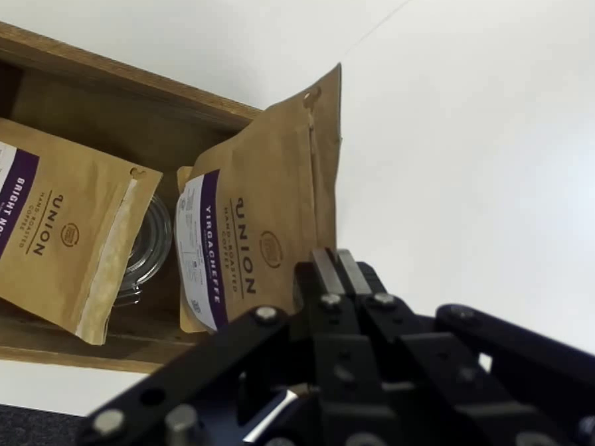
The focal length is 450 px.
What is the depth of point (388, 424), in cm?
7.6
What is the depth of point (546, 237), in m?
0.669
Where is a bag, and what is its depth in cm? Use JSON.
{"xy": [44, 200], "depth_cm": 33.8}
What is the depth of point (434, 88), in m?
0.568
